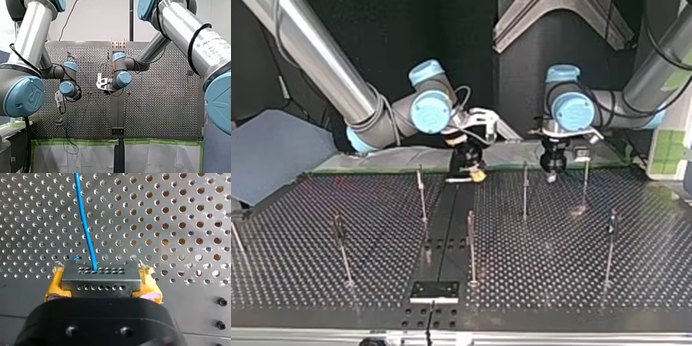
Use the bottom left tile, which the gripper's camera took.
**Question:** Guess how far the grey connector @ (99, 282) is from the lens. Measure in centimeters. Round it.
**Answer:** 11 centimeters

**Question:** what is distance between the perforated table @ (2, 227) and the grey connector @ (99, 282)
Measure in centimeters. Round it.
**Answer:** 29 centimeters

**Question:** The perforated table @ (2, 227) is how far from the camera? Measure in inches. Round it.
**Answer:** 13 inches

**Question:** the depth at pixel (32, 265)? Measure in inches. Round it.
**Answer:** 13 inches

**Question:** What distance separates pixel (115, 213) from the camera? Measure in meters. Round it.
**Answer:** 0.29 meters

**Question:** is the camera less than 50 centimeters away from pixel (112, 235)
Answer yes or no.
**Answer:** yes

